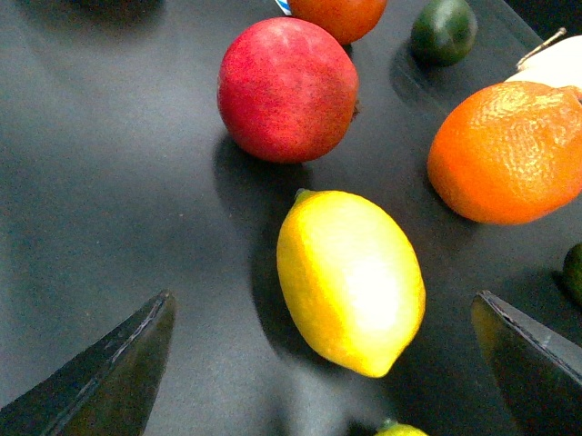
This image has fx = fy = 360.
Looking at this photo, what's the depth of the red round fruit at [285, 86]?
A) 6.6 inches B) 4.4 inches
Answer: A)
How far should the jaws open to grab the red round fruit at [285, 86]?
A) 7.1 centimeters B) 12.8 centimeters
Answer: A)
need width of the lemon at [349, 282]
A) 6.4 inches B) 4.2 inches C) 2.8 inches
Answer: C)
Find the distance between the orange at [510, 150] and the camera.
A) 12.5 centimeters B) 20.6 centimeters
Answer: B)
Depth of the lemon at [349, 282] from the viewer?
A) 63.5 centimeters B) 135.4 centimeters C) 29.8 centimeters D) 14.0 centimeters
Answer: D)
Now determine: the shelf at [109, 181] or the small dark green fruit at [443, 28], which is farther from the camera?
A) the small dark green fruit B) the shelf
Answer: A)
